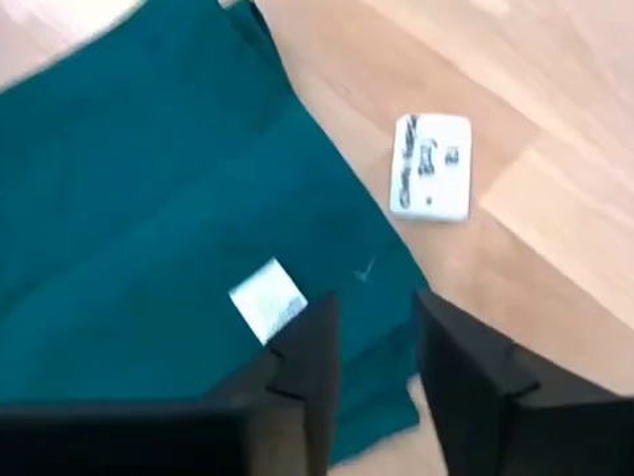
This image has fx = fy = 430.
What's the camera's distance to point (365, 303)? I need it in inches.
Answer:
7.2
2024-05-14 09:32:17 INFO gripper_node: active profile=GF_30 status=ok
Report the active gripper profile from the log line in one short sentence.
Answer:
The active gripper profile is GF_30.
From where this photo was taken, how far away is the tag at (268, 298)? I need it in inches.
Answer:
7.7
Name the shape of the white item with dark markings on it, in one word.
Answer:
Rectangle
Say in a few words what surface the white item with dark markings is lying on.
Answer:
A light wooden surface
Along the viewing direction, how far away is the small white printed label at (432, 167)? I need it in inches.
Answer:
7.6
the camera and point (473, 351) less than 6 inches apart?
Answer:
Yes
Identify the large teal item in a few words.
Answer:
A piece of cloth
